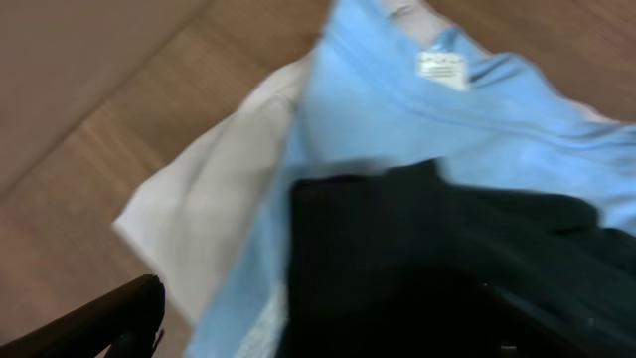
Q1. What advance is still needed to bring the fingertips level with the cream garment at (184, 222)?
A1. The forward distance from the fingertips along the tool axis to the cream garment at (184, 222) is 89 millimeters.

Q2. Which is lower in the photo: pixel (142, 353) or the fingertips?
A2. In the photo, pixel (142, 353) appears lower than the fingertips.

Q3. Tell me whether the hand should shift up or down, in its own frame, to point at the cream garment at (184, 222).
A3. To aim directly at the cream garment at (184, 222), the end effector must shift, in its own frame, down.

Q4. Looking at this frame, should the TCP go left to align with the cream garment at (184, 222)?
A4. yes

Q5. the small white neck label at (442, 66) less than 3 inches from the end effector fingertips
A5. no

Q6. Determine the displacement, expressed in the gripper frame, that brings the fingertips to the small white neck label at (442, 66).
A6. Measured from the fingertips in the gripper frame, the small white neck label at (442, 66) lies 69 millimeters right, 50 millimeters up and 117 millimeters forward.

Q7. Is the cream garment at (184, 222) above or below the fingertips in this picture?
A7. The cream garment at (184, 222) appears above the fingertips in the picture.

